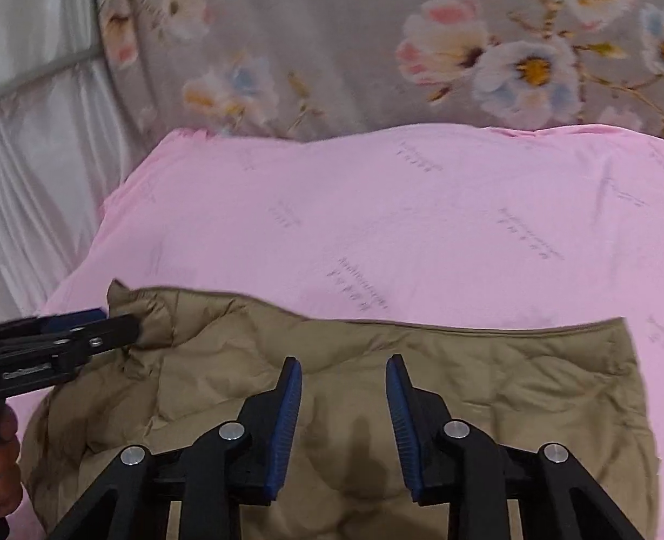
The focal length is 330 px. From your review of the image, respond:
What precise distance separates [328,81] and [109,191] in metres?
0.57

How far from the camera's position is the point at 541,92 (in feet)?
1.57

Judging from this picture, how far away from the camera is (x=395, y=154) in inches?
21.79

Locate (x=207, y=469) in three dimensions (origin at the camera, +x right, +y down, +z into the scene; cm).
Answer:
(-2.6, 4.1, 5.7)

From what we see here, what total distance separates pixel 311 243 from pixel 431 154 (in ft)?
0.87

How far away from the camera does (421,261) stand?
36.4cm

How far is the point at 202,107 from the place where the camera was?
2.421 feet

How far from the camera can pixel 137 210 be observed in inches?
24.05

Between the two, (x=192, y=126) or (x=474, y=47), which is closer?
(x=474, y=47)

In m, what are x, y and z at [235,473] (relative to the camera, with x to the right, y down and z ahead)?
(-0.021, 0.043, 0.060)

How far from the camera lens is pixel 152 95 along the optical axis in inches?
27.53

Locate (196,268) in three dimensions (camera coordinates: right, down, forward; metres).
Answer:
(-0.193, -0.003, 0.453)

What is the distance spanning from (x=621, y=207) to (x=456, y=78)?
1.227 ft

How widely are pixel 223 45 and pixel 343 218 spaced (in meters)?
0.50

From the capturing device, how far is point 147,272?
1.573ft

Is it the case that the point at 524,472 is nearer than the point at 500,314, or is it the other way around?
the point at 524,472

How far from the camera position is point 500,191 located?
0.42 metres

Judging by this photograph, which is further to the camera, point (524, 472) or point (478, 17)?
point (478, 17)

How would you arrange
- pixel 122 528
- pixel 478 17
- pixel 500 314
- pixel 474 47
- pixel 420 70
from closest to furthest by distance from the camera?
1. pixel 122 528
2. pixel 500 314
3. pixel 478 17
4. pixel 474 47
5. pixel 420 70

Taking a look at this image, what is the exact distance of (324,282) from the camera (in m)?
0.38

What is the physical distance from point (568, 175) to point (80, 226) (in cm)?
96.8

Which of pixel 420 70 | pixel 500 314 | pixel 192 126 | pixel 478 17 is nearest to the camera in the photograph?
pixel 500 314

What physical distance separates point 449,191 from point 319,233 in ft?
0.65
